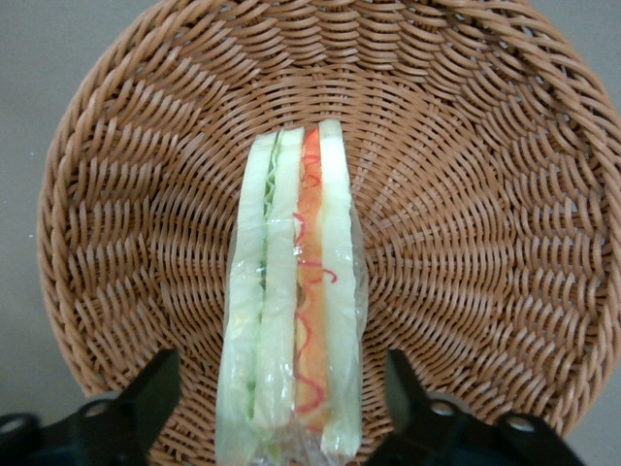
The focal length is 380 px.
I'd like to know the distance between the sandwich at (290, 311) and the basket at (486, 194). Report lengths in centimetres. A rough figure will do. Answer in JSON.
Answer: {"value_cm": 14}
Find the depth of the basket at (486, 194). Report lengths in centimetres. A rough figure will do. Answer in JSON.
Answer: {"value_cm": 21}
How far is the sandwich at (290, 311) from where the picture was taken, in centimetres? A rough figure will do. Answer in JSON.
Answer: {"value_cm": 13}
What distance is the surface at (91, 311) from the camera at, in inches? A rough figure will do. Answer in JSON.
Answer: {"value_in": 8}
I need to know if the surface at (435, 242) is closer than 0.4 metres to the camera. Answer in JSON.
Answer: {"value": true}
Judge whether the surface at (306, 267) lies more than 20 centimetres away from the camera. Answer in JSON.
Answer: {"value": false}
